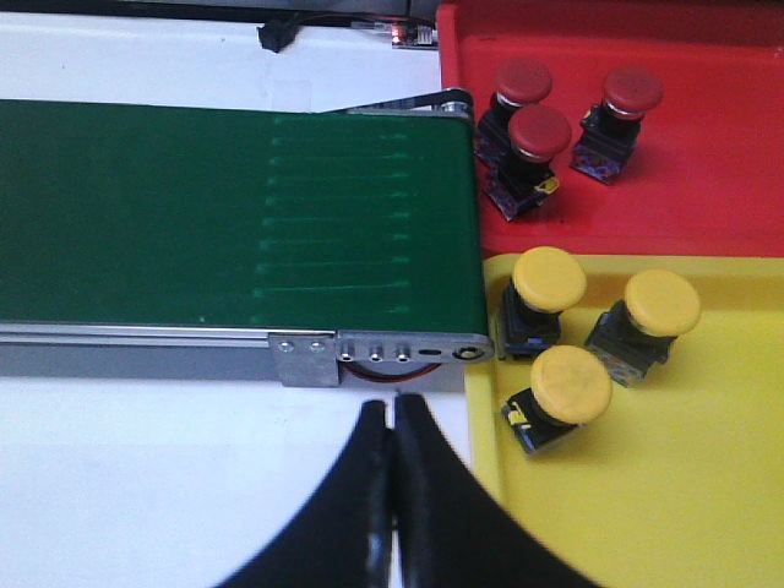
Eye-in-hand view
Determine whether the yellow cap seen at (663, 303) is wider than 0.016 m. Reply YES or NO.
YES

